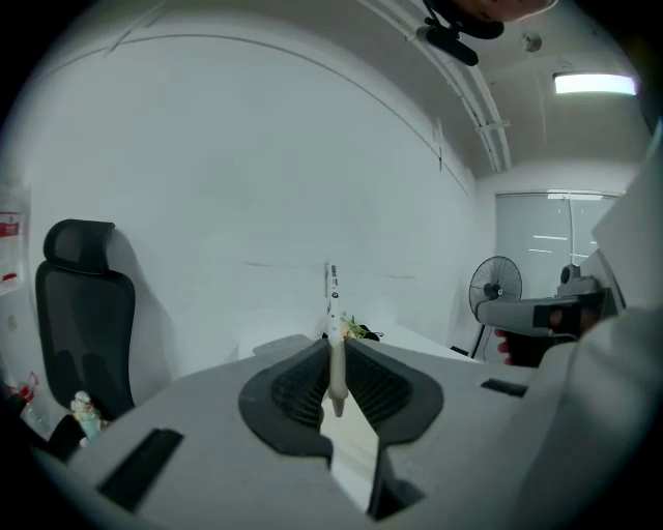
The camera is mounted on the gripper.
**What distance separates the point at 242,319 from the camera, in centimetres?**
52.0 cm

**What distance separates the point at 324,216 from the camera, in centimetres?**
65.2 cm

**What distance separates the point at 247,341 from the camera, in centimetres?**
52.9 cm

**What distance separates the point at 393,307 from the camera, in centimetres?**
94.9 cm

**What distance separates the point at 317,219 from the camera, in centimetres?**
63.7 cm

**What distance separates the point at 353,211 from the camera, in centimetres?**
72.6 cm

